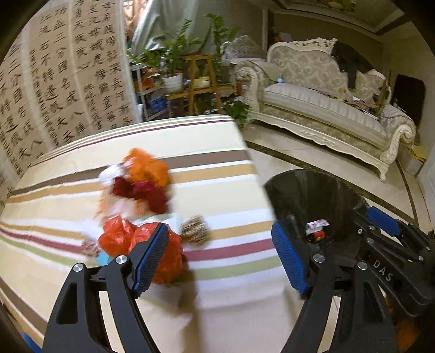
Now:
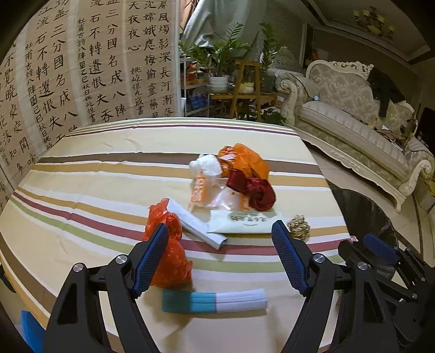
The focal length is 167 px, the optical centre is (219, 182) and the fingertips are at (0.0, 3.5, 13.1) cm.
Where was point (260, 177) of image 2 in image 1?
[152, 179]
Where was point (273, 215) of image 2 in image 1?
[167, 218]
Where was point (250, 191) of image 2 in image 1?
[135, 196]
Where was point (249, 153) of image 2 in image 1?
[141, 156]
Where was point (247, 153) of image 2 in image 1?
[138, 156]
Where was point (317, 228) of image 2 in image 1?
[224, 228]
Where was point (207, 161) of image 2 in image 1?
[106, 172]
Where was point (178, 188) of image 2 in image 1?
[95, 201]
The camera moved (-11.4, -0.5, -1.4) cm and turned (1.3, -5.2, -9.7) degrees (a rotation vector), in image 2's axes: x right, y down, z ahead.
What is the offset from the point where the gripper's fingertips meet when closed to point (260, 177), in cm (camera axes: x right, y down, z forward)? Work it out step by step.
Same point in image 1: (152, 179)
Lens distortion: small
Without the rotation = (152, 179) rotated by (-1.3, 5.2, 9.7) degrees = (170, 173)
Disparity in x = 170 − 260 = -90 px
Pixels from centre = 170 − 219 = -49 px
Depth = (focal length × move right − pixels from centre × move ahead) / disparity = (167 × (-11.4) − (-49) × (-1.4)) / (-90) = (-1903.8 − 68.6) / (-90) = -1972.4 / (-90) = 21.9 cm
Right of the camera = (x − centre x) × depth / focal length = (260 − 219) × 21.9 / 167 = 5.4 cm
Down from the camera = (y − centre y) × depth / focal length = (177 − 182) × 21.9 / 167 = -0.7 cm
From the fingertips = (right, down, depth) − fingertips = (5.4, -0.7, 21.9) − (0.0, 3.5, 13.1) = (5.4, -4.2, 8.8) cm
Between the fingers? no
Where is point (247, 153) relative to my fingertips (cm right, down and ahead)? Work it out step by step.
Same point in image 1: (138, 156)
Lens distortion: too large to triangulate
Depth ≈ 21.8 cm
Right of the camera ≈ 3.7 cm
Down from the camera ≈ -4.0 cm
From the fingertips = (right, down, depth) − fingertips = (3.7, -4.0, 21.8) − (0.0, 3.5, 13.1) = (3.7, -7.5, 8.7) cm
Between the fingers? no
